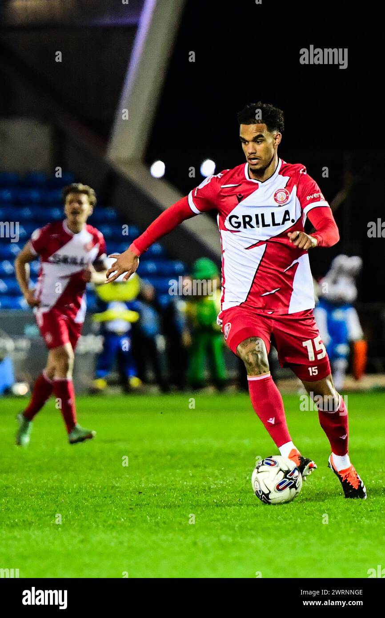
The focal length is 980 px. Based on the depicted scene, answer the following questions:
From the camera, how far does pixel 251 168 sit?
575 cm

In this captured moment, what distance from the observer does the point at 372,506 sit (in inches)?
213

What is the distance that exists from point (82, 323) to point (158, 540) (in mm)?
4890

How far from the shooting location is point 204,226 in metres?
20.8

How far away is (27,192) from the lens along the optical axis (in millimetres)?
22391

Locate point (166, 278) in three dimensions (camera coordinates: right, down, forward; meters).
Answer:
(-0.54, -0.63, 20.45)

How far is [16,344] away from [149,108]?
306 inches

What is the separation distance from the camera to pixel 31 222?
70.2ft

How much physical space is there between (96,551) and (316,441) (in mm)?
4999

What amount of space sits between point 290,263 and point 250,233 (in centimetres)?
30

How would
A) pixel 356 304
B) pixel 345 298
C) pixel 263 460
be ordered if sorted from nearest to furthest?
pixel 263 460, pixel 345 298, pixel 356 304

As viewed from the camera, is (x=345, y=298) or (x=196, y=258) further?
(x=196, y=258)

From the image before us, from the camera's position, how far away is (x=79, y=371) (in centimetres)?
1600

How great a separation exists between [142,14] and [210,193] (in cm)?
1671

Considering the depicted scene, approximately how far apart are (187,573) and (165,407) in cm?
970

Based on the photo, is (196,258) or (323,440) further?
(196,258)

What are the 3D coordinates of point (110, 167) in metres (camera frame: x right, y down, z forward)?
(-1.86, -3.22, 22.25)

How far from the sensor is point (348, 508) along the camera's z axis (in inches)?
209

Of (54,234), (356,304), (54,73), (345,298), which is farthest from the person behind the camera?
(54,73)

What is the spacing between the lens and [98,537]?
15.1 feet

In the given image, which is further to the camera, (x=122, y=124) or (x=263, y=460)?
(x=122, y=124)

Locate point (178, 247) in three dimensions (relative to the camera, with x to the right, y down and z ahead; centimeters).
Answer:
(-29, -134, 2120)

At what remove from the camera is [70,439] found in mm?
8656
